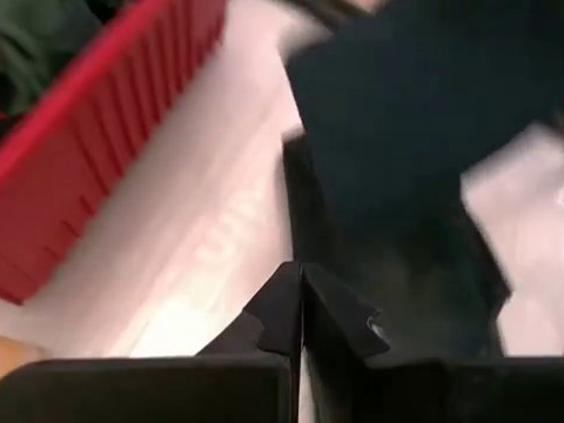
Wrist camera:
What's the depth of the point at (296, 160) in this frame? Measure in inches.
21.7 in
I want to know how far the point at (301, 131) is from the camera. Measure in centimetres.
59.2 cm
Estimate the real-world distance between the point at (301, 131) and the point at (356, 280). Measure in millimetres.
244 mm
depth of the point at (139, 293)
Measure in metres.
0.438 m
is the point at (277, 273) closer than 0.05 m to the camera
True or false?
false
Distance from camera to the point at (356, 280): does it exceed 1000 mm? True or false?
false
